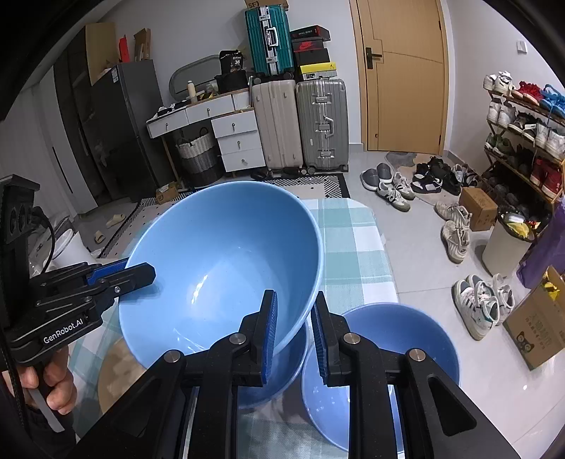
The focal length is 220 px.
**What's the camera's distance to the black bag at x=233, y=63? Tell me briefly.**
1.26 m.

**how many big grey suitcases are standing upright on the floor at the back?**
there are two big grey suitcases standing there.

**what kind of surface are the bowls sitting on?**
they're on a table covered with a light checkered cloth.

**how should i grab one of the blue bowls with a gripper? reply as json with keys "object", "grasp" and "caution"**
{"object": "blue bowl", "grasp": "pinch the rim with one jaw inside and one outside", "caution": "grip gently and keep it steady so it doesn't slip or tip"}

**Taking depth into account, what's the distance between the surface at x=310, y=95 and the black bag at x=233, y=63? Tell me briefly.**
About 0.71 m apart.

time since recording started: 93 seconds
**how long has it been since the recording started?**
it's been 93 seconds since the recording started.

